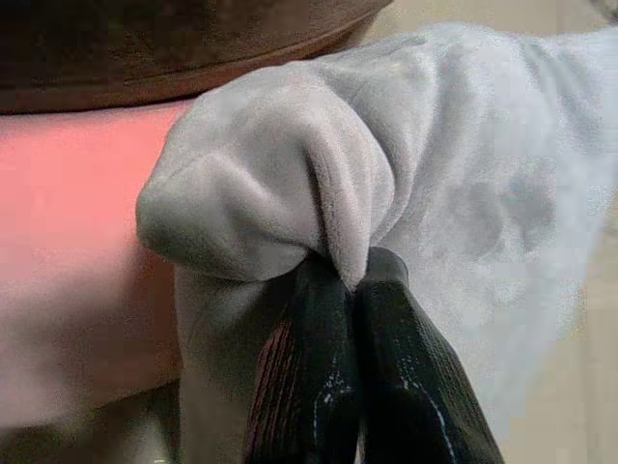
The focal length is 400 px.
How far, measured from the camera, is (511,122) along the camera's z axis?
121 millimetres

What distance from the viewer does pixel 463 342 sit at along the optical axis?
0.123m

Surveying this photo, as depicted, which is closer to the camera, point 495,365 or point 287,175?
point 287,175

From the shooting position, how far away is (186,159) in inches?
3.32

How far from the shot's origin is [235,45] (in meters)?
0.229

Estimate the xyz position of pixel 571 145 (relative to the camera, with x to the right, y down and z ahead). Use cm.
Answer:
(9.0, -3.0, 13.7)

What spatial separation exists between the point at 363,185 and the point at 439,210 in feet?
0.134

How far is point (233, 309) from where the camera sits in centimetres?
9.8

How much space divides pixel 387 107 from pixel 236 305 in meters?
0.062

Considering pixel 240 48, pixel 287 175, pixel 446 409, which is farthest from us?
pixel 240 48

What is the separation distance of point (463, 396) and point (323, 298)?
0.027 m

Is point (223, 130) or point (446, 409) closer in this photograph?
point (446, 409)

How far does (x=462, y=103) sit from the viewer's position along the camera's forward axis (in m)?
0.112

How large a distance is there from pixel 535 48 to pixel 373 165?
107 mm

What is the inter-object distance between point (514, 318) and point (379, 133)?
0.079 metres

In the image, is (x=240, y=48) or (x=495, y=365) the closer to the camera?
(x=495, y=365)

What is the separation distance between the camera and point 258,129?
8.0 cm

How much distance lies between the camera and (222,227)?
81 mm

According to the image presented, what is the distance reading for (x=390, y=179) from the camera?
0.095 metres

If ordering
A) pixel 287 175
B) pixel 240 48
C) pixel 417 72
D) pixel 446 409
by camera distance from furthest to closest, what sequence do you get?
1. pixel 240 48
2. pixel 417 72
3. pixel 287 175
4. pixel 446 409

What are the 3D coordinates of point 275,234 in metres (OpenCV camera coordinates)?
(-0.007, 0.001, 0.081)

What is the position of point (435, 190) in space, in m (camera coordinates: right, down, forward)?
(0.035, -0.011, 0.111)

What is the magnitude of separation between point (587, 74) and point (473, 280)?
97 mm
